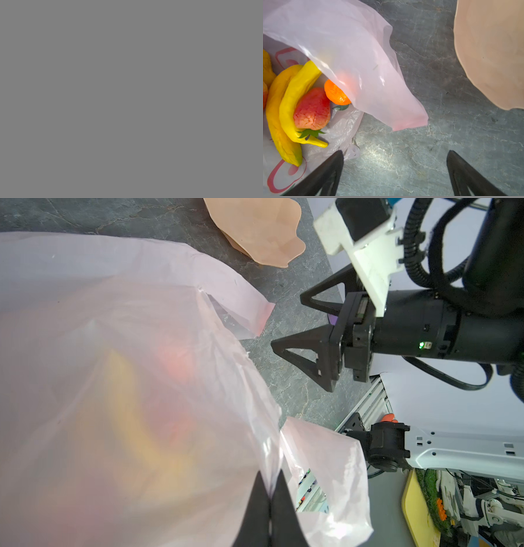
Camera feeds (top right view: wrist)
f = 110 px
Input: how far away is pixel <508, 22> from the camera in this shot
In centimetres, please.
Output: 21.6 centimetres
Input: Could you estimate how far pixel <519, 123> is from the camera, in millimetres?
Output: 229 millimetres
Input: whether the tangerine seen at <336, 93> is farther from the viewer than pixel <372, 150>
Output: No
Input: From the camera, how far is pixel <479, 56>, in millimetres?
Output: 219 millimetres
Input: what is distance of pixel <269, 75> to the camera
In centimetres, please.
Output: 20.7 centimetres
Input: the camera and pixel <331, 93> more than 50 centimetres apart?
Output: No
